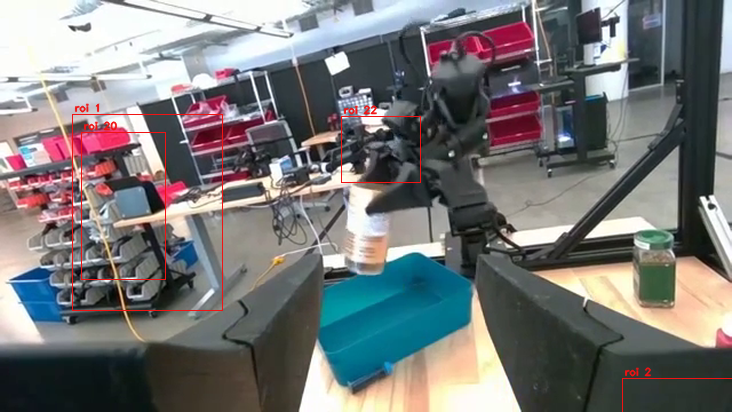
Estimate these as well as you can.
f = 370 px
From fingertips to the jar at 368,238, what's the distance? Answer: 14.5 inches
